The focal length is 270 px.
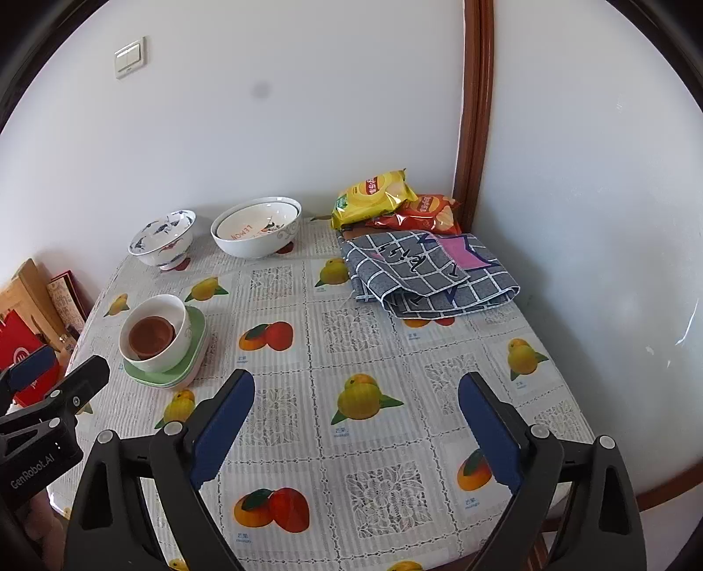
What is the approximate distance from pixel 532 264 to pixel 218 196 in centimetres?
74.8

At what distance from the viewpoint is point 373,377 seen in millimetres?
338

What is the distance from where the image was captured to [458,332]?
38.4 centimetres

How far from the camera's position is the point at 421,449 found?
0.266 m

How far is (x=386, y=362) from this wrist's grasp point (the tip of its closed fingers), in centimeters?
23.4

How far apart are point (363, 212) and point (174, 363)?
0.435 metres

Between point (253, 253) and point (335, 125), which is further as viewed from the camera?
point (335, 125)

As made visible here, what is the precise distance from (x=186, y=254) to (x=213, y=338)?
0.306m

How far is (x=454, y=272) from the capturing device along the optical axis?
1.429 ft

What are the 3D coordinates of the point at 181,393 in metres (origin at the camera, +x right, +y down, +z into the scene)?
(-0.246, 0.131, 0.306)

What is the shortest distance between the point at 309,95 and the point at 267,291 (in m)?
0.440

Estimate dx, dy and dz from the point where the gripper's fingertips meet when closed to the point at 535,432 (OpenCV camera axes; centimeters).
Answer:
(5.8, 0.7, -6.2)

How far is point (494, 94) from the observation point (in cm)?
44.5

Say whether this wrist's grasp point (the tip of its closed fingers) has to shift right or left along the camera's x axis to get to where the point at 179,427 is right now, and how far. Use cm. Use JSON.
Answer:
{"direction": "left", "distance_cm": 5.9}

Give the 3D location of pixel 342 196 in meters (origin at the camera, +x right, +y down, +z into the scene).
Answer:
(-0.032, -0.225, 0.561)

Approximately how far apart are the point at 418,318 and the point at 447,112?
1.760ft

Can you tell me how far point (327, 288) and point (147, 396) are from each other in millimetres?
347

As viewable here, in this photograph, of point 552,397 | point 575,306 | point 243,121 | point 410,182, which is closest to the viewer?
point 552,397

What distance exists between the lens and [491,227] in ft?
2.052

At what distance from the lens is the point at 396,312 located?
0.386m

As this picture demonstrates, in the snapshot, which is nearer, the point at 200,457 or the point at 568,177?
the point at 200,457

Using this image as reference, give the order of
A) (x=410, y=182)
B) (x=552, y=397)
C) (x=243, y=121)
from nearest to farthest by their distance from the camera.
(x=552, y=397) → (x=243, y=121) → (x=410, y=182)

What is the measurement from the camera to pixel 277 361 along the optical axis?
354 millimetres

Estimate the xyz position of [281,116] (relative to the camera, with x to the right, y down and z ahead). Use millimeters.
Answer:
(-168, -409, 488)

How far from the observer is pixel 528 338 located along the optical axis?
0.370 metres

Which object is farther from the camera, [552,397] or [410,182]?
[410,182]

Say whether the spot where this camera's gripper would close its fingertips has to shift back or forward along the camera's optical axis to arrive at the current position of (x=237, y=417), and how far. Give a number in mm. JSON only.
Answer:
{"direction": "back", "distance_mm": 35}
